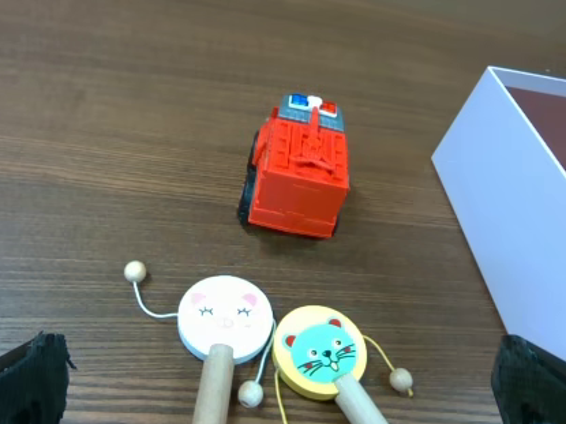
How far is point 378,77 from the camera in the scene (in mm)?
450

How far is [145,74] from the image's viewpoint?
14.58 inches

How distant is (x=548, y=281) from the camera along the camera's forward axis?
0.245 meters

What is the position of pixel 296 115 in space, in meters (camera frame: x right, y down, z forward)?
(0.008, -0.058, 0.263)

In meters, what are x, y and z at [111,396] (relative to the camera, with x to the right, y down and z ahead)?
(-0.079, 0.084, 0.204)

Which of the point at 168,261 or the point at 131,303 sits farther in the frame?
the point at 168,261

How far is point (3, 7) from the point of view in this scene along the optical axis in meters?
0.393

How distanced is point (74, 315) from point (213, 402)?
85mm

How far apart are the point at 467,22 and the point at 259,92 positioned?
38.3 cm

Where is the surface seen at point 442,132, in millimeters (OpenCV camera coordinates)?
(148, -73, 408)

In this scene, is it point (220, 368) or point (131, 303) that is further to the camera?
point (131, 303)

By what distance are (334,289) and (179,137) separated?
16.1 cm

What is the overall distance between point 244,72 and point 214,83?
1.43 inches

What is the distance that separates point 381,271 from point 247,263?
86 mm

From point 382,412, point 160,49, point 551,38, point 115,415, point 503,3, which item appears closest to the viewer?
point 115,415

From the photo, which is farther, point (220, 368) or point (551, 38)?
point (551, 38)

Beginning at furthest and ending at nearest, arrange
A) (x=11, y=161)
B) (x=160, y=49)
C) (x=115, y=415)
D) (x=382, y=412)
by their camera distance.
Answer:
(x=160, y=49) > (x=11, y=161) > (x=382, y=412) > (x=115, y=415)

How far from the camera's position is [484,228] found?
30.3 centimetres

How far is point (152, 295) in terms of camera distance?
24.1 cm

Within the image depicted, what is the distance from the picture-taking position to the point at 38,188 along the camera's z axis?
0.890 feet

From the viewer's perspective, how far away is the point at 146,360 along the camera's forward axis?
0.218 meters

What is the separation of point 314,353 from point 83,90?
0.264 meters

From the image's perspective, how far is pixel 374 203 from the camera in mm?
325
